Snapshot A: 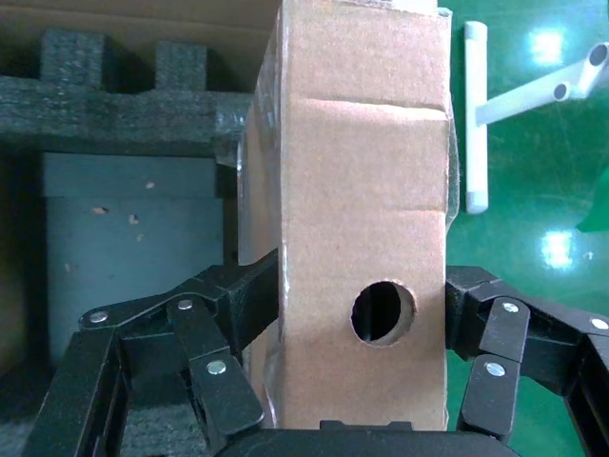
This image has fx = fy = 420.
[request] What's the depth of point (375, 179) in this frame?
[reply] 0.12 metres
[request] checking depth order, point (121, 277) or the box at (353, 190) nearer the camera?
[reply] the box at (353, 190)
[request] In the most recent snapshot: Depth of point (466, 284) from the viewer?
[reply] 0.12 metres
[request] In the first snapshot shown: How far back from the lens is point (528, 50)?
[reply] 1.13 metres
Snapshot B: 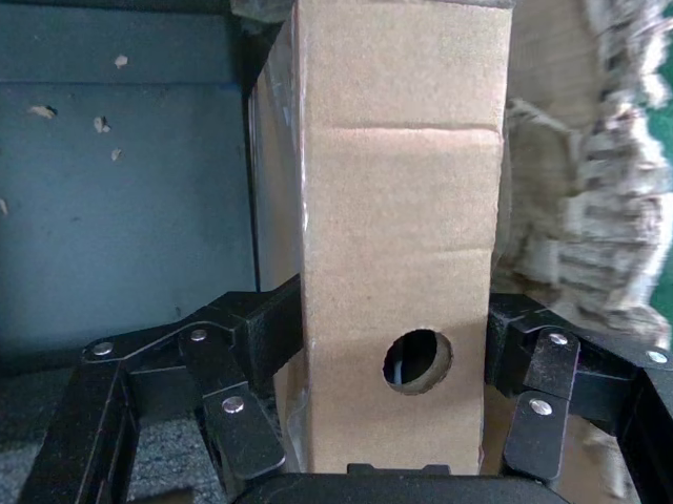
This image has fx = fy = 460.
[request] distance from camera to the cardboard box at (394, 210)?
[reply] 0.12 metres
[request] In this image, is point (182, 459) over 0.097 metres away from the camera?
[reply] yes
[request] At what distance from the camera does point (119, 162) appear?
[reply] 0.30 metres
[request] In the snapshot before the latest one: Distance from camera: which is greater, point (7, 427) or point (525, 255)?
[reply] point (525, 255)
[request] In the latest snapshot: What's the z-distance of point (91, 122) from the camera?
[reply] 0.29 metres
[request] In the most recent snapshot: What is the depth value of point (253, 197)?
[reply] 0.33 metres
